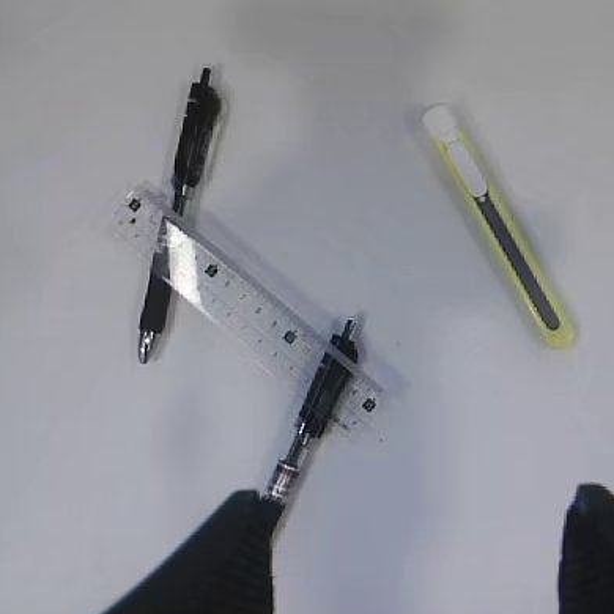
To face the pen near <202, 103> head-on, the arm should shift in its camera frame up.
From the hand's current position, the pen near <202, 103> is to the left.
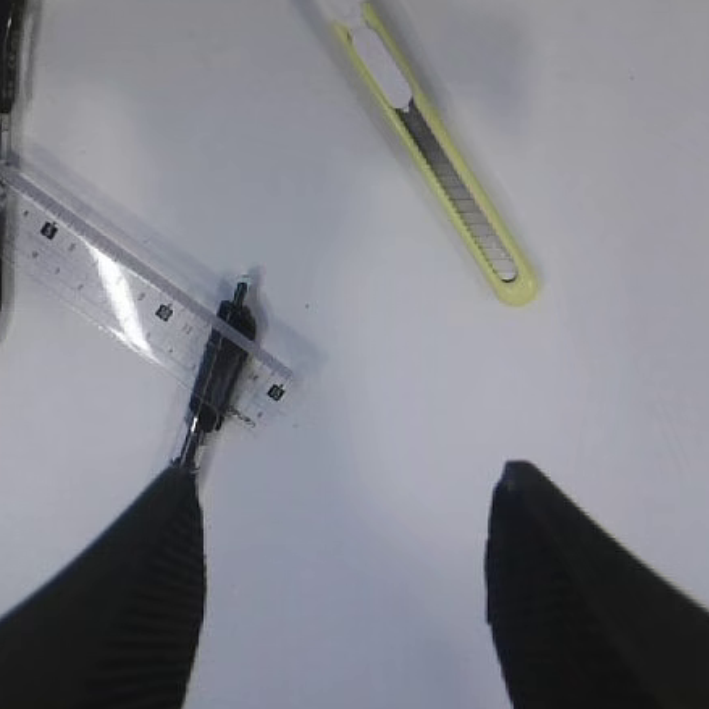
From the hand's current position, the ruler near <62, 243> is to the left.
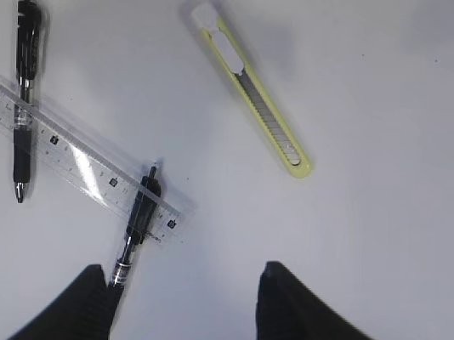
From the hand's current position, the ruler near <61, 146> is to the left.
